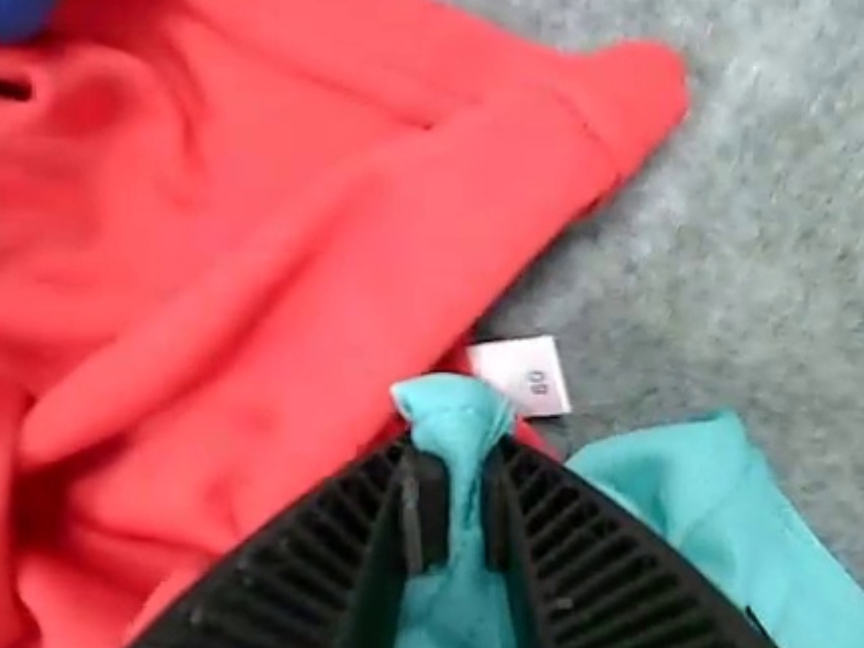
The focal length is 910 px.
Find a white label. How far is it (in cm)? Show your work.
Location: (520, 375)
Edges: (513, 338), (524, 417)
Apparent span = √((524 - 513)² + (417 - 338)²) = 80 px
Real span ≈ 1.5 cm
Distance = focal length × real span / apparent span = 910 × 1.5 / 80 = 17.1 cm
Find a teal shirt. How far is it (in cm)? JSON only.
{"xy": [822, 618], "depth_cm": 15.7}
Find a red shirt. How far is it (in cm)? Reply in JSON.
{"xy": [176, 238], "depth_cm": 14.9}
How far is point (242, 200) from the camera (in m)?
0.148
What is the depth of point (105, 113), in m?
0.141
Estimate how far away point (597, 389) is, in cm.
16.7
